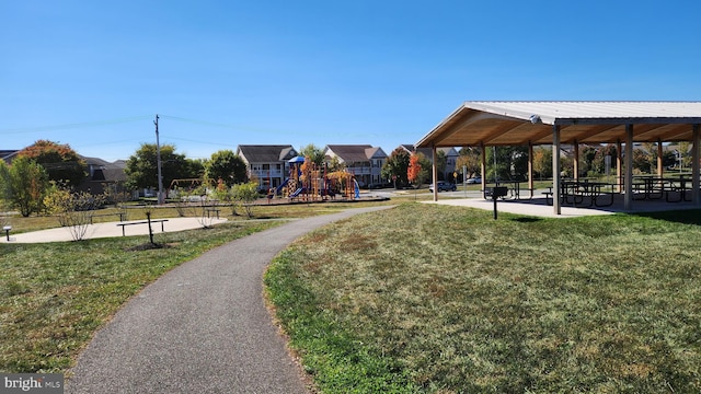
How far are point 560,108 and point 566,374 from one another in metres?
12.4

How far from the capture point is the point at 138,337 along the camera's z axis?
17.3ft

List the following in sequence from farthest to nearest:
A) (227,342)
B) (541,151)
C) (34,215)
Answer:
(541,151)
(34,215)
(227,342)

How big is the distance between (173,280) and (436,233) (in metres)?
6.54

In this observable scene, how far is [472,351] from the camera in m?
4.40

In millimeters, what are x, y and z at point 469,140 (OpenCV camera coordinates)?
(5973, -2835, 21109)

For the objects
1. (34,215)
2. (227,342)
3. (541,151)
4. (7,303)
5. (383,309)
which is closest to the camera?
(227,342)

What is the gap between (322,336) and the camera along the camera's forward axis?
507cm

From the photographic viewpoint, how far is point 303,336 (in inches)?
201

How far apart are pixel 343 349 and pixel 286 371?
70cm

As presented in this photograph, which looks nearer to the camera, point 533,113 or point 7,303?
point 7,303

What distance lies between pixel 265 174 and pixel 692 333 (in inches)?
2701

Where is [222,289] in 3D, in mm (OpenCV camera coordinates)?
(-2257, 1637, 7430)

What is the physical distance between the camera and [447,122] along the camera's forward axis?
17797 millimetres

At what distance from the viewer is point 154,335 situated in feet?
17.5

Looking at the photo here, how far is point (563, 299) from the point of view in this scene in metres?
5.86

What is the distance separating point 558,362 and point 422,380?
136cm

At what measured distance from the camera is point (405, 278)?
7.48 meters

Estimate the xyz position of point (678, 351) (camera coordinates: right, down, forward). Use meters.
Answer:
(3.24, 1.53, 4.15)

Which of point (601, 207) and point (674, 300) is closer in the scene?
point (674, 300)

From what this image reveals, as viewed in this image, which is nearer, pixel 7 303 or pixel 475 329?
pixel 475 329

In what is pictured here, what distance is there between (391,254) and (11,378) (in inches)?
268

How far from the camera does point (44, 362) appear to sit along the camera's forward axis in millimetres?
4621
